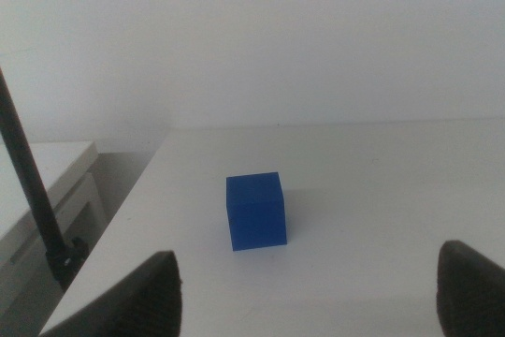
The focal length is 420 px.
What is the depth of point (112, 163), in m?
0.683
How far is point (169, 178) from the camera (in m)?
0.519
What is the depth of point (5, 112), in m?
0.394
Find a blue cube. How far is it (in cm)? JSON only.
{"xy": [256, 211], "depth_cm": 36.1}
